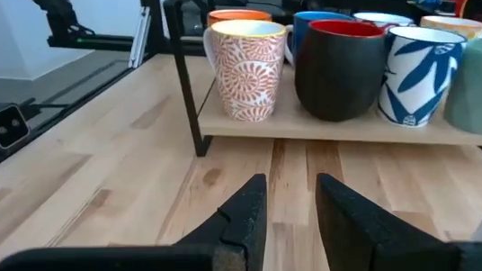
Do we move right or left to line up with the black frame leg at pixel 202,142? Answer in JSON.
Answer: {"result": "left"}
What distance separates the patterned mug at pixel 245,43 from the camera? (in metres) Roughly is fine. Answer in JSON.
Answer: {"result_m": 0.29}
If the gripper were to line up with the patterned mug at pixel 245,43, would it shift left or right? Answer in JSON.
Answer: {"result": "left"}
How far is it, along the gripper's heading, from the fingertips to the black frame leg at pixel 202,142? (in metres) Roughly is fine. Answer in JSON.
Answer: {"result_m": 0.24}
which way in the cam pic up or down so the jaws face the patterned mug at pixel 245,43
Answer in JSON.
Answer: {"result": "up"}
